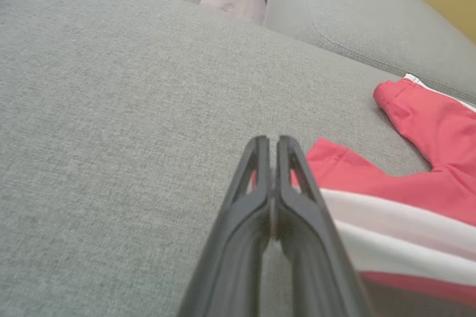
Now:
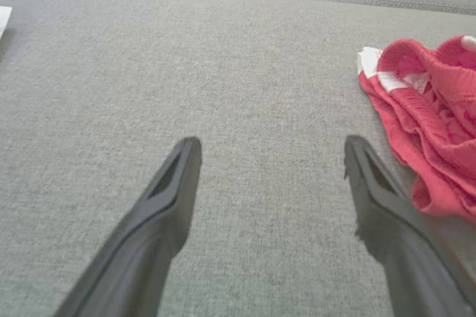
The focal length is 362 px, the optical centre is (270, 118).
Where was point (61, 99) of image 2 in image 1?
[35, 91]
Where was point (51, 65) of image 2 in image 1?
[28, 50]
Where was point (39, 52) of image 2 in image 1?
[16, 31]
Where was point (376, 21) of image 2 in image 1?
[354, 76]
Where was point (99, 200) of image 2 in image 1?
[64, 217]
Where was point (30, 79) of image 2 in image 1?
[2, 60]
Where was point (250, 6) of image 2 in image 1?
[241, 33]
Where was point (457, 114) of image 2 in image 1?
moved
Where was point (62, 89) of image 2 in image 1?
[37, 80]
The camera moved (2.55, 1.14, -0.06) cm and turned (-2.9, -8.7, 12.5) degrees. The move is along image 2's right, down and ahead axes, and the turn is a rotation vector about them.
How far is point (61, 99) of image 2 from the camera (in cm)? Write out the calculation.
Same point in image 1: (35, 91)
Lens distortion: small
Without the rotation = (35, 91) rotated by (2.9, 8.7, -12.5) degrees = (104, 117)
Parallax in x = 104 − 61 = 43 px
Pixels from centre = 104 − 270 = -166 px
Depth = (focal length × move right − pixels from centre × move ahead) ÷ parallax = (362 × 2.55 − (-166) × (-0.06)) ÷ 43 = (923.1 − 9.96) ÷ 43 = 913.14 ÷ 43 = 21.2 cm
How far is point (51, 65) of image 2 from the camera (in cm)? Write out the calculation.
Same point in image 1: (28, 50)
Lens distortion: too large to triangulate
Depth ≈ 24.4 cm
